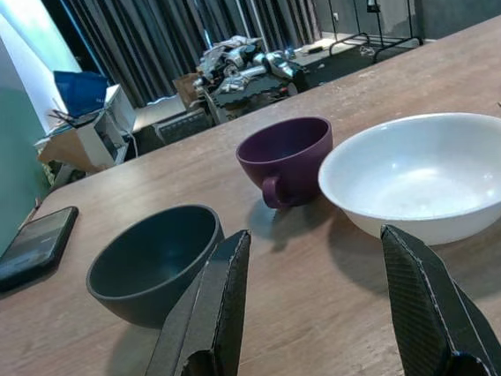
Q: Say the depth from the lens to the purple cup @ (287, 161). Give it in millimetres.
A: about 311 mm
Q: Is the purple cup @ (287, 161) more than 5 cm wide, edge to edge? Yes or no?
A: yes
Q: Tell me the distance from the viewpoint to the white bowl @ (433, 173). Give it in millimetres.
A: about 319 mm
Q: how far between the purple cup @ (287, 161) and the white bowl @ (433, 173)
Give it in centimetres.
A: about 13.1 cm
